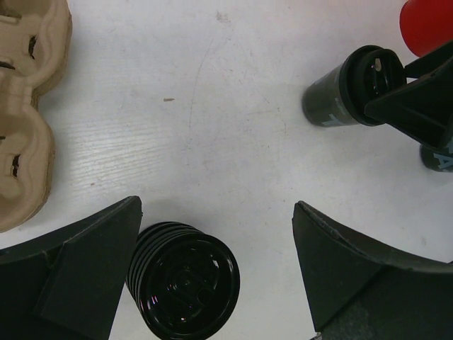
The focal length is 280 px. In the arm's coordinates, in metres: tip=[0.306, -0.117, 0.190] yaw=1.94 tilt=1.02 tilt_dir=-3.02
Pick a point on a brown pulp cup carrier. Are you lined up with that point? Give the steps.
Brown pulp cup carrier: pixel (27, 161)
Spot straight below the gripper: (163, 200)
Gap right in the image ~ -0.115 m
Gap up in the image ~ 0.030 m
Image right, in the arm's axes = (cos(yaw), sin(yaw)) = (cos(1.94), sin(1.94)) = (-0.361, 0.933)
Image up, in the arm's axes = (-sin(yaw), cos(yaw)) = (-0.933, -0.361)
Move = gap right * image right + gap up * image up = -0.115 * (-0.361, 0.933) + 0.030 * (-0.933, -0.361) = (0.014, -0.118) m
New position = tip + move = (0.306, -0.117) + (0.014, -0.118) = (0.320, -0.235) m
Length of the move = sqrt(0.014**2 + (-0.118)**2) = 0.119 m
Lined up (within 0.02 m)? 0.119 >= 0.02, so no
